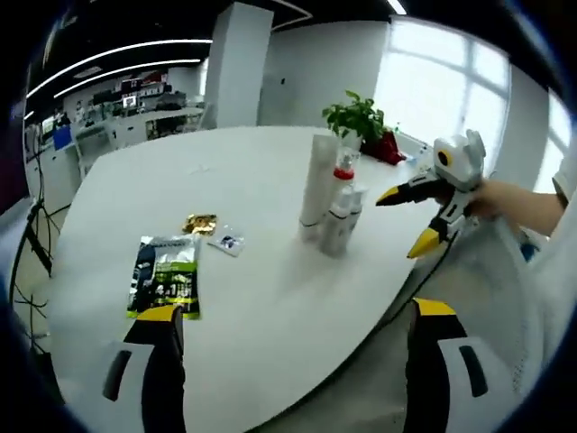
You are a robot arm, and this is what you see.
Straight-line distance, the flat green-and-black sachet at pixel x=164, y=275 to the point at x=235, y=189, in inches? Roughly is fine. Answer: approx. 11 inches
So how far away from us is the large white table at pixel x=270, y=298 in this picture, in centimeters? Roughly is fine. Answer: approx. 25 centimeters
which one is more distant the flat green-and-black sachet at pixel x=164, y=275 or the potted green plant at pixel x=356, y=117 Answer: the potted green plant
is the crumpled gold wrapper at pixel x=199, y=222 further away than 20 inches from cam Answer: no
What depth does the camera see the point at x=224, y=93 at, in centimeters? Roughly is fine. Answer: approx. 227 centimeters
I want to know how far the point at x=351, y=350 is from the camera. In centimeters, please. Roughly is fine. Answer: approx. 19 centimeters
